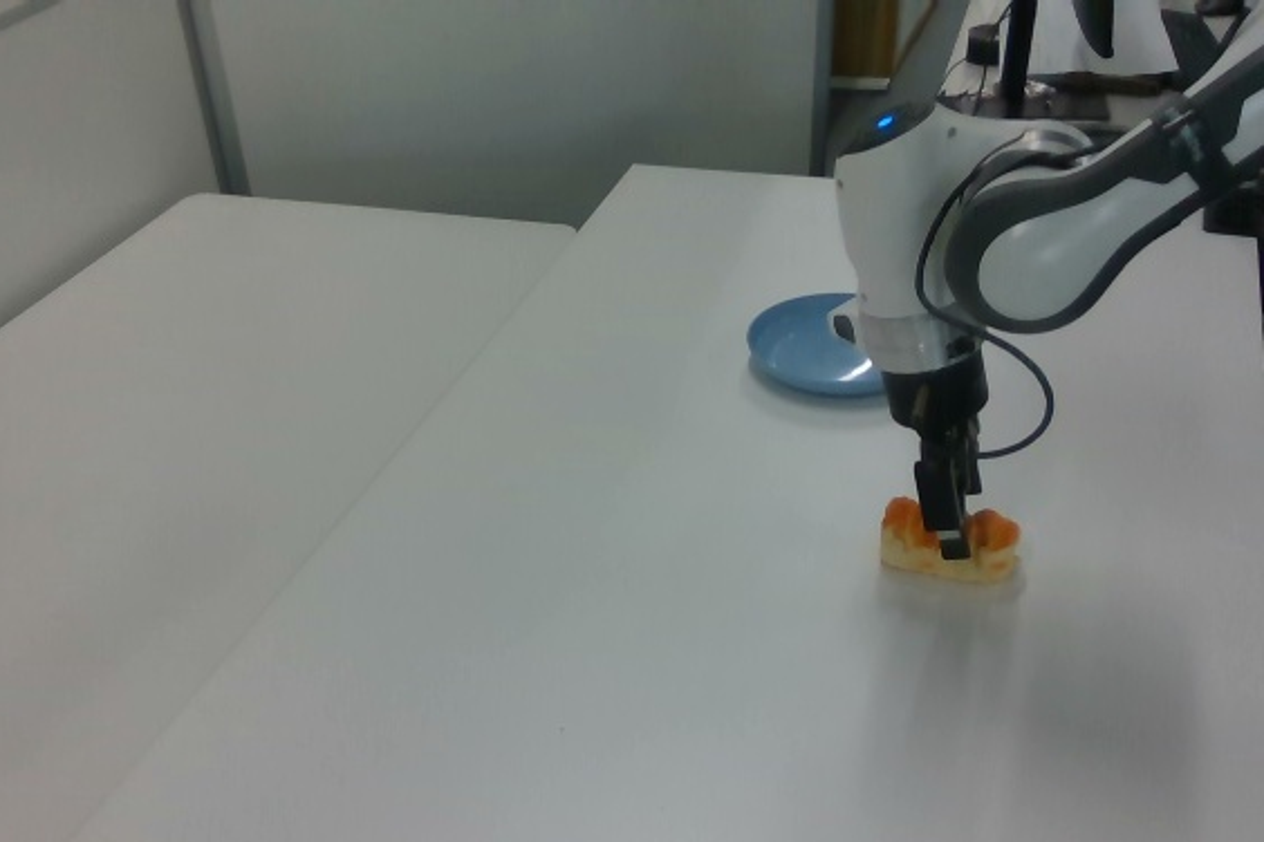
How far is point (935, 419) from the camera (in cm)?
103.8
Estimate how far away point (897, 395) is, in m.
1.047
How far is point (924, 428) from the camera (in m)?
1.046
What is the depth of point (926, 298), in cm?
97.8
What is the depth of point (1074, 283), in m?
0.856
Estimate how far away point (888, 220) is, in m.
0.949
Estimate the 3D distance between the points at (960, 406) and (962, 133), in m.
0.205
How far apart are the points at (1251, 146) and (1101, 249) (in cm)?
9.8
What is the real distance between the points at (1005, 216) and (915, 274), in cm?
11.9
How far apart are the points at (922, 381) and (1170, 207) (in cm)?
23.7
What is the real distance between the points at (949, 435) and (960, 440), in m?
0.024
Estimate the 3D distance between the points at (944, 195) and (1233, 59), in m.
0.198
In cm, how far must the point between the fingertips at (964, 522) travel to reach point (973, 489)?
4.3
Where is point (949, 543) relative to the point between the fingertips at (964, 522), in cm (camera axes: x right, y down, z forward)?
-2.8, 1.6, -5.2
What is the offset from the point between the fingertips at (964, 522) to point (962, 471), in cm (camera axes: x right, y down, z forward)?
-2.2, -3.9, -6.7
